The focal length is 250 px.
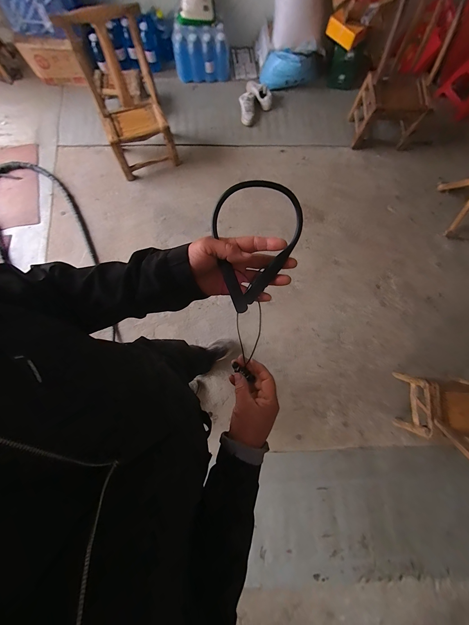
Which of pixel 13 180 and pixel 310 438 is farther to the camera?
pixel 13 180

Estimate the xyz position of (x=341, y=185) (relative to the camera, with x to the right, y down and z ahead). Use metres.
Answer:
(0.759, -0.904, 1.750)

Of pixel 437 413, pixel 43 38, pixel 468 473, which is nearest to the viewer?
pixel 437 413

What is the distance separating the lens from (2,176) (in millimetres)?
1743

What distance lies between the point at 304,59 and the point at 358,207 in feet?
3.59

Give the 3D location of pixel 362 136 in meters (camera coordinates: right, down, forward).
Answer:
(0.871, -1.208, 1.673)

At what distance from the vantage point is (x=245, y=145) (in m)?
1.85

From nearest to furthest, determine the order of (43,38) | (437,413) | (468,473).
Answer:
(437,413), (468,473), (43,38)

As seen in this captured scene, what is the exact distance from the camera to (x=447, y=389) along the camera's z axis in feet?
4.31

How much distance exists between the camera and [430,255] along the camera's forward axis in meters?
1.66

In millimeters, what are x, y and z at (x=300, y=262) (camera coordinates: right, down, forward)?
(441, -337, 1659)

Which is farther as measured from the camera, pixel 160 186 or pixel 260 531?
pixel 160 186

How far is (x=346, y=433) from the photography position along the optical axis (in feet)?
4.80

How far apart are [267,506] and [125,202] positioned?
6.897 ft

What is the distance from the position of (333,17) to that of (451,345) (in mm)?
2102

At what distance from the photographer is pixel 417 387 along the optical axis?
1.35 m

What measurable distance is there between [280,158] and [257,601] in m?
2.62

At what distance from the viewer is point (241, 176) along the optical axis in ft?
5.89

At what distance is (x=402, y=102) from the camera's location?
1.44 metres

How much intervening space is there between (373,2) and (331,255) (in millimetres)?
1416

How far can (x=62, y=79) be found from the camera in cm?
190.3

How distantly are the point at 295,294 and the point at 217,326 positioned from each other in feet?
1.83

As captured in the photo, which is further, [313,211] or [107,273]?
[313,211]
